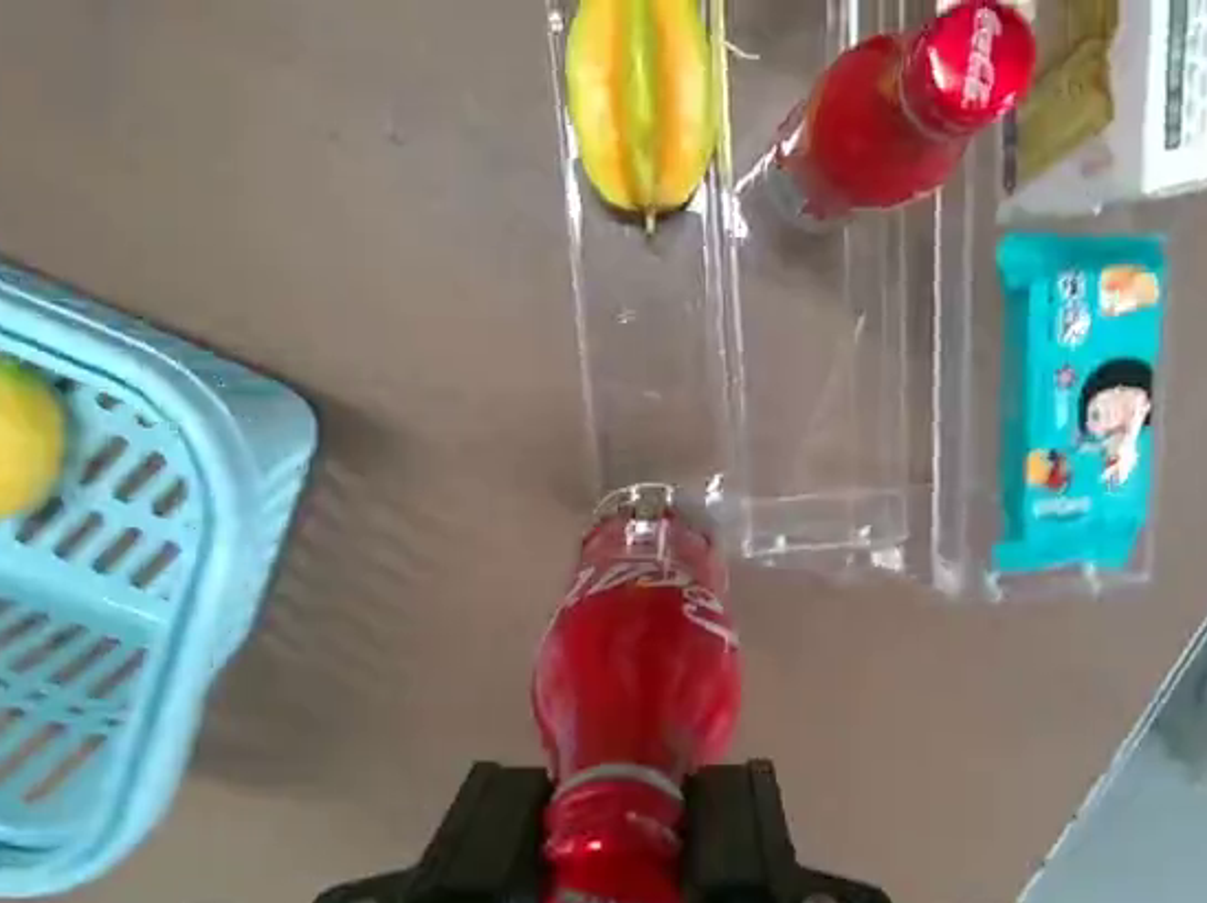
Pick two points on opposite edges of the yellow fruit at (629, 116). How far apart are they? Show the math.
True size ≈ 6.7 cm
Edges: (570, 116), (715, 116)
Size in the image = 715 - 570 = 145 px
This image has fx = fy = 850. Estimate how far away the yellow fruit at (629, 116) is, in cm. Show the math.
Depth = focal length * true size / size in the image = 850 * 6.7 / 145 = 39.3 cm
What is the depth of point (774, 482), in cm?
48.9
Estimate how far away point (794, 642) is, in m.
0.517
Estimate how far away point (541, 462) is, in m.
0.482
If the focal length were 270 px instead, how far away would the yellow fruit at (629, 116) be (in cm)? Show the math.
Depth = focal length * true size / size in the image = 270 * 6.7 / 145 = 12.5 cm
